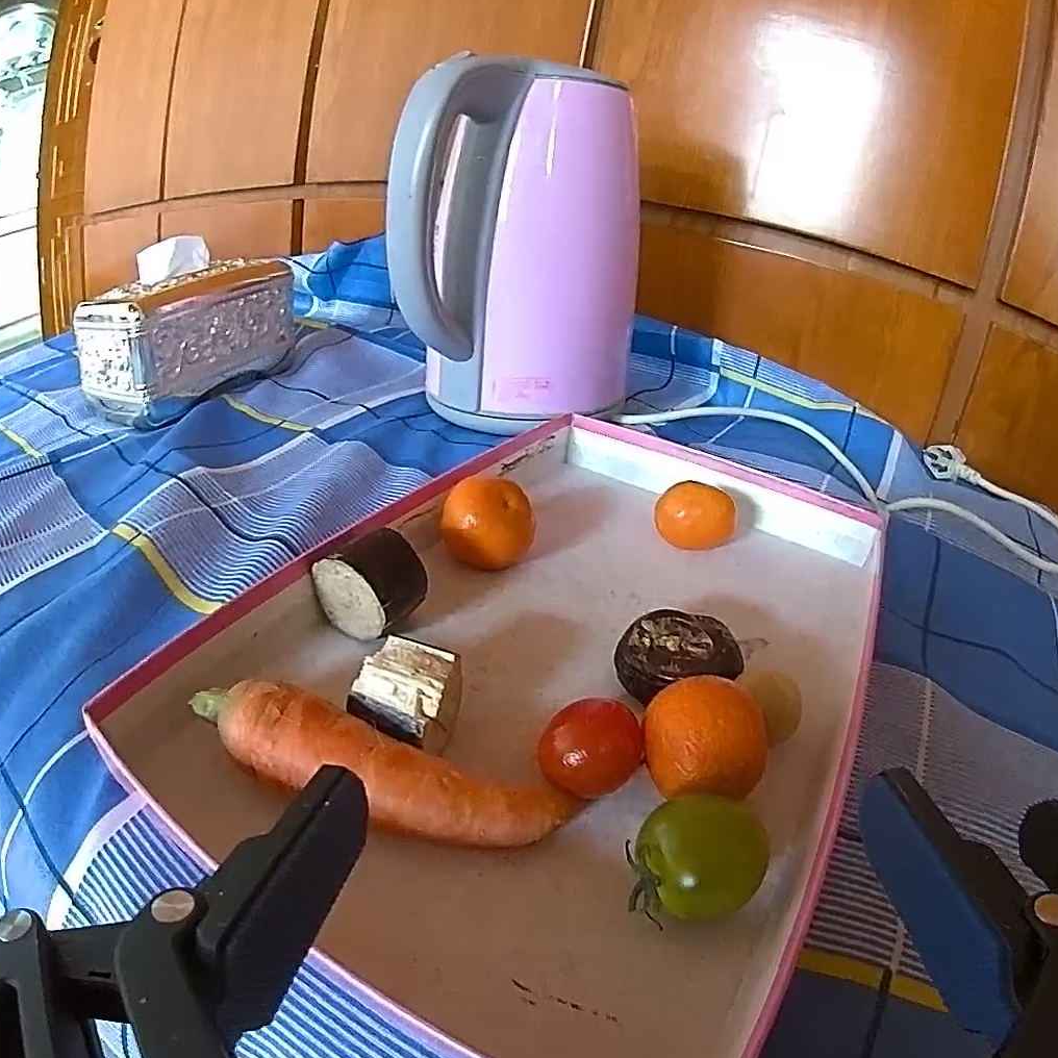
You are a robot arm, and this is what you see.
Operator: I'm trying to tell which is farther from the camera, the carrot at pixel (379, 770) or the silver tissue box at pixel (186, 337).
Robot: silver tissue box
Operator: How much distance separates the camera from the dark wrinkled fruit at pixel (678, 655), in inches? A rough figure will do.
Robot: 8
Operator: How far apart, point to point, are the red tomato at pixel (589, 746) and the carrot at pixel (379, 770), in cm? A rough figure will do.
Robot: 6
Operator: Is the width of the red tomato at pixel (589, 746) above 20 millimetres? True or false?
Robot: true
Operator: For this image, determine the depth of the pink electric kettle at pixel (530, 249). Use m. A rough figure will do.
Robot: 0.34
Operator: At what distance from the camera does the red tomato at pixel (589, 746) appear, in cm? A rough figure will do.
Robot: 17
